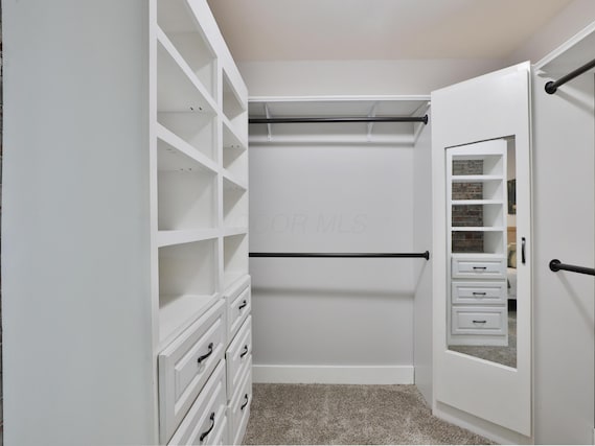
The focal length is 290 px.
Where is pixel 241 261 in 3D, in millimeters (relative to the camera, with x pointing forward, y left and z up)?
(1821, 348, -240)

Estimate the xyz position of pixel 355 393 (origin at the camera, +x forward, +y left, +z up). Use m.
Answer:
(2.12, -0.42, -1.24)

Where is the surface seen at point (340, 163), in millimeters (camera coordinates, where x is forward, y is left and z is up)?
(2241, -332, 458)

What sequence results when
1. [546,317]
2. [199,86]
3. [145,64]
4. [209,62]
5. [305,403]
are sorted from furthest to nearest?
[305,403] → [546,317] → [209,62] → [199,86] → [145,64]

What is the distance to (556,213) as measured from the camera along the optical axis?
1.51 meters

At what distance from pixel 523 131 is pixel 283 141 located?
4.87ft

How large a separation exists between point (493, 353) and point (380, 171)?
4.50 ft

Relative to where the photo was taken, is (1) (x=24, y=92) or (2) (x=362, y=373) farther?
(2) (x=362, y=373)

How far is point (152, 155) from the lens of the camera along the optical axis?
72 centimetres

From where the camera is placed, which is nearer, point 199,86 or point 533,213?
point 199,86

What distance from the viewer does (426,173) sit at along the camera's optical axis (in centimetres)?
198

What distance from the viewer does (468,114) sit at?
170 centimetres

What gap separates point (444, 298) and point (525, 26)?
180cm

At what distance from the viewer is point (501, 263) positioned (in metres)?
1.70

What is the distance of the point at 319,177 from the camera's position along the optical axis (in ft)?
7.38

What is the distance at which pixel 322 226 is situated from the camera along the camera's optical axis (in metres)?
2.26

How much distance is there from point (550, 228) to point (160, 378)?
74.5 inches

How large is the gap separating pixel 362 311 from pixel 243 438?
1145 millimetres

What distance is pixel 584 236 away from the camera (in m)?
1.45

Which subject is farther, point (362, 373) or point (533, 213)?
point (362, 373)

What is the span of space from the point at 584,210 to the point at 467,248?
56 cm

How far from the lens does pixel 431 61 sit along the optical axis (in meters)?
2.21

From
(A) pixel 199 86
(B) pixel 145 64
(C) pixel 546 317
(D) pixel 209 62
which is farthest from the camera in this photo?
(C) pixel 546 317
